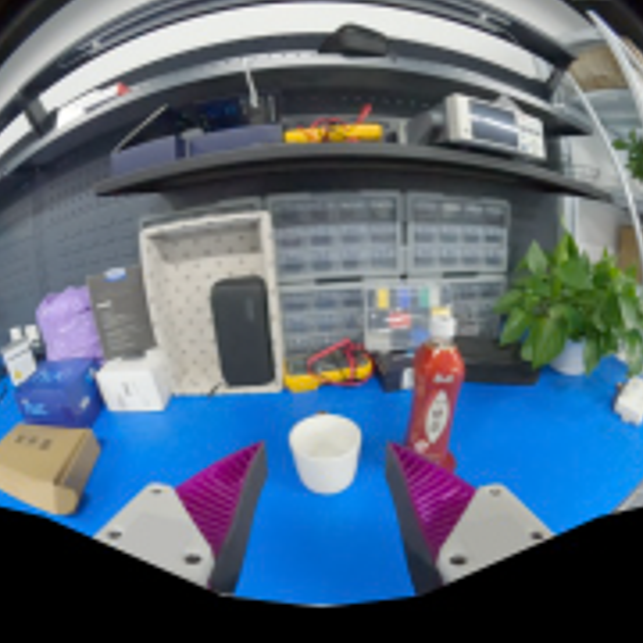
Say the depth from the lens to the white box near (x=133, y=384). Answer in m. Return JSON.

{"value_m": 0.528}

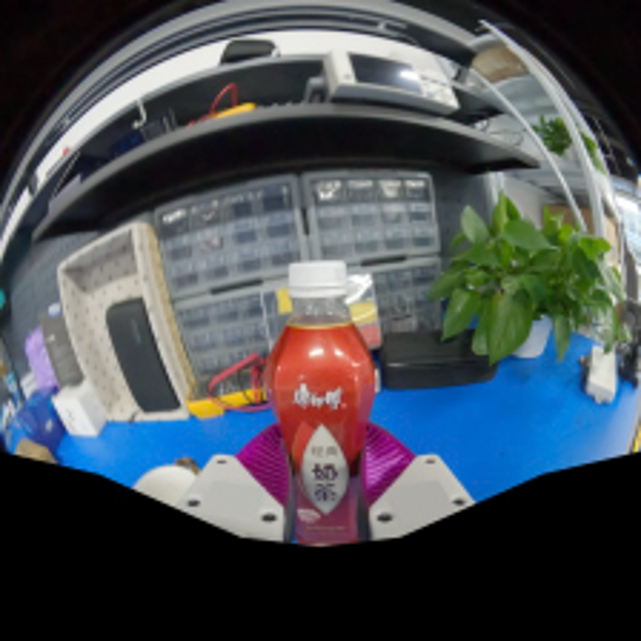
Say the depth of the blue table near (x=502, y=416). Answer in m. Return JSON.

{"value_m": 0.270}

